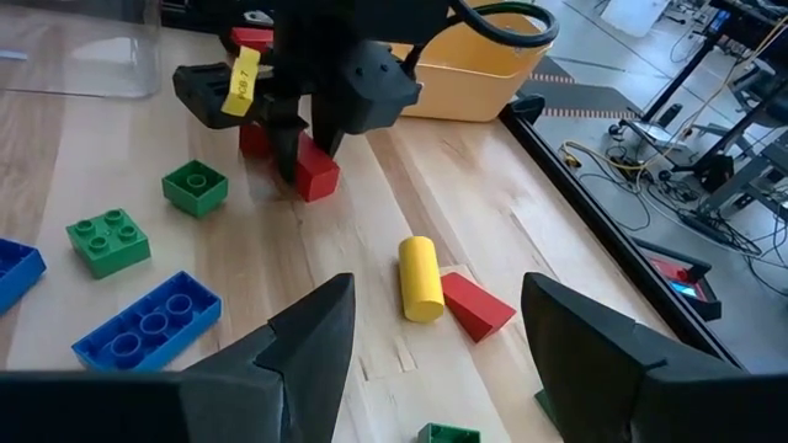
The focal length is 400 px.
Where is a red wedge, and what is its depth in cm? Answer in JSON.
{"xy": [479, 303], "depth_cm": 30.4}
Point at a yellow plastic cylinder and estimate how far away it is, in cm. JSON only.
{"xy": [419, 279], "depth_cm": 28.8}
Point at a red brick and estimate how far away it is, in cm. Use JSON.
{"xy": [314, 174], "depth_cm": 32.6}
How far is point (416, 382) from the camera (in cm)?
26.4
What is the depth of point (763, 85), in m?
3.02
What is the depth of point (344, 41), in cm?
25.4
